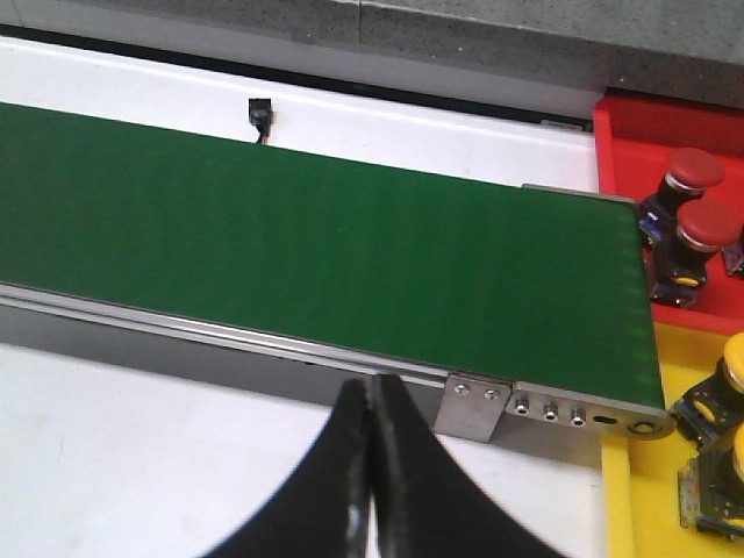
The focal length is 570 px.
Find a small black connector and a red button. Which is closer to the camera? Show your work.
Small black connector: at (259, 107), depth ≈ 52.2 cm
Red button: at (699, 169), depth ≈ 39.4 cm
Depths: 39.4 < 52.2
Closer to the camera: red button
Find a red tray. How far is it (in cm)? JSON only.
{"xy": [636, 128], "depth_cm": 52.2}
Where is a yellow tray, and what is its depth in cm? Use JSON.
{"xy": [639, 470], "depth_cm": 33.6}
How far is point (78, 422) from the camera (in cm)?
34.3
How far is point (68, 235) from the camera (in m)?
0.343
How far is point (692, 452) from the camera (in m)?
0.343
